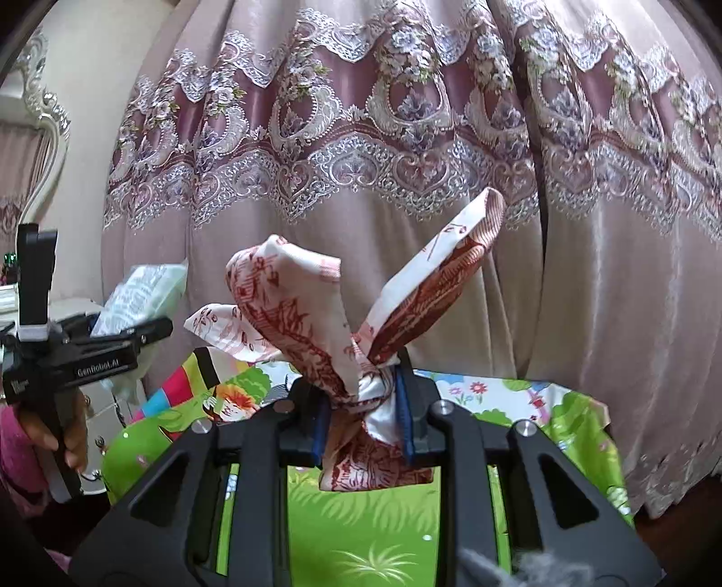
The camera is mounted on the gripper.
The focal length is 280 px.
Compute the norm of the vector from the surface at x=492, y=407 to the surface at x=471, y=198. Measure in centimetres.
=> 49.3 cm
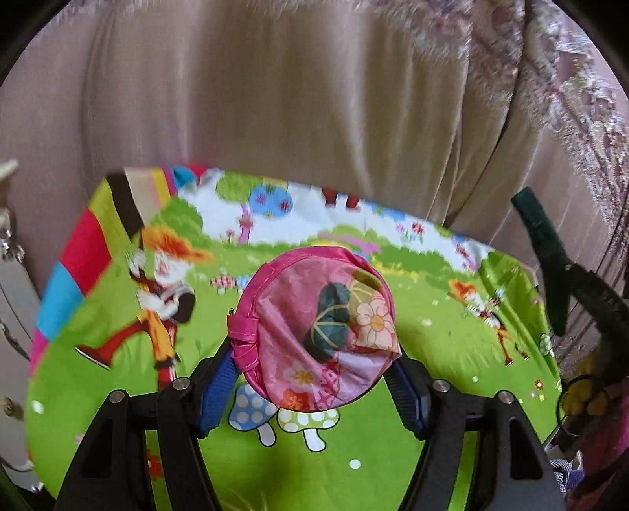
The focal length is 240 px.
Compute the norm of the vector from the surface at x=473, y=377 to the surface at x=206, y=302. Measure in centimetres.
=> 39.1 cm
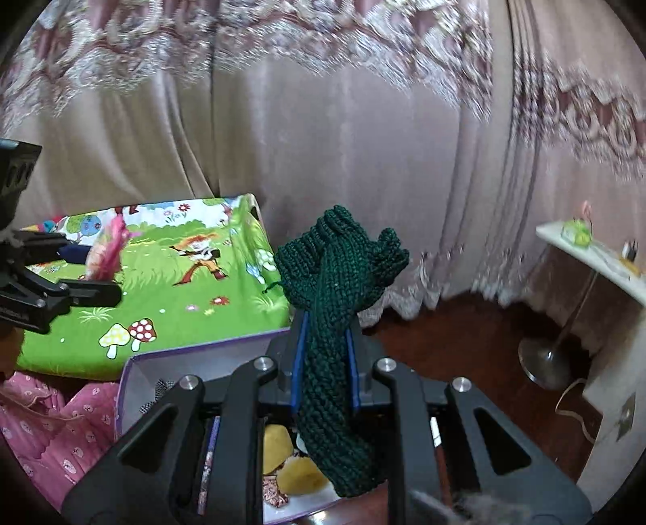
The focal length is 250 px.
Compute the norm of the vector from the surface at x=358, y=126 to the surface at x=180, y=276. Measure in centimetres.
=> 64.9 cm
